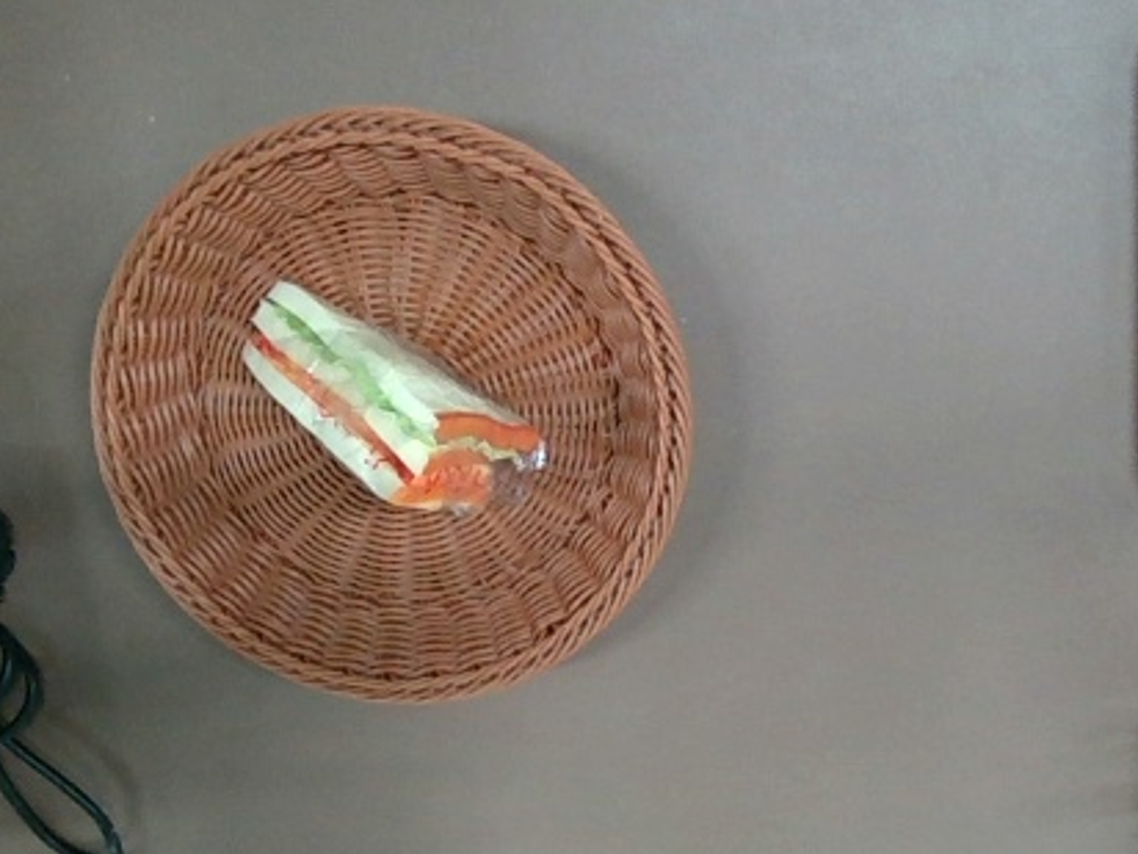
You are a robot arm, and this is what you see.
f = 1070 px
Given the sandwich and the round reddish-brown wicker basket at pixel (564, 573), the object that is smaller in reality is the sandwich.
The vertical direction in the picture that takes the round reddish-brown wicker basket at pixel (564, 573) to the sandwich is up.
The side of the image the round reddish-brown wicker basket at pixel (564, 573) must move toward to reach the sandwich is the left.
